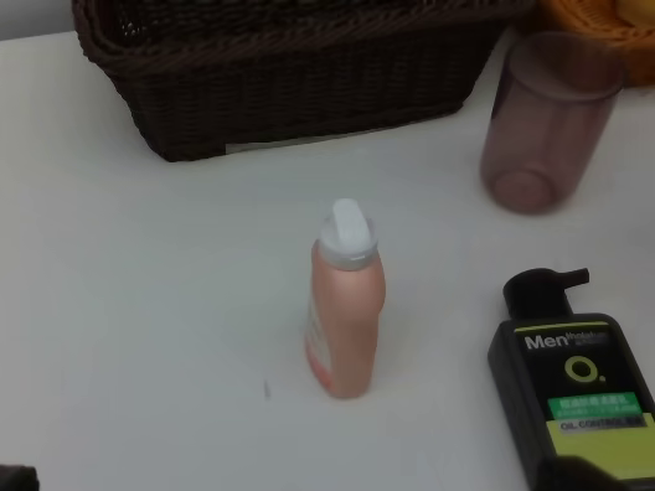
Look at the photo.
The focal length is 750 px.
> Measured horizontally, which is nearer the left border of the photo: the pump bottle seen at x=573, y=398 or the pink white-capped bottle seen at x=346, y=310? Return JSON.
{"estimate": "the pink white-capped bottle"}
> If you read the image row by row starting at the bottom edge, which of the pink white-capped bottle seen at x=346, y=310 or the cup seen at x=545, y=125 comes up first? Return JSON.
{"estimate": "the pink white-capped bottle"}
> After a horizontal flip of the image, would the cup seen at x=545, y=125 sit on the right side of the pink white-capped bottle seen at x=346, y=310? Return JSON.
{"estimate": "no"}
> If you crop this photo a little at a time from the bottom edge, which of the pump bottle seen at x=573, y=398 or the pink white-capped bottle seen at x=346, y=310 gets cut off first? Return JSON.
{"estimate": "the pump bottle"}
